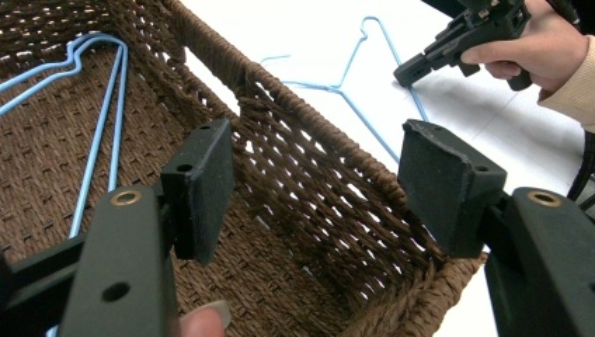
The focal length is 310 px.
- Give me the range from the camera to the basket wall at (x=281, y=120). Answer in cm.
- Looks like 17.9 cm.
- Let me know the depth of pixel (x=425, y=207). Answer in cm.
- 9.8 cm.
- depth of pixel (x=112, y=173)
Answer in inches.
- I'd estimate 9.2 in.
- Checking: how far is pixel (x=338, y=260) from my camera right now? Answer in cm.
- Around 18.7 cm.
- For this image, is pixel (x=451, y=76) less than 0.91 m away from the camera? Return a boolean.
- True
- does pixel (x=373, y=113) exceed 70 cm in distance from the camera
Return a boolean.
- False
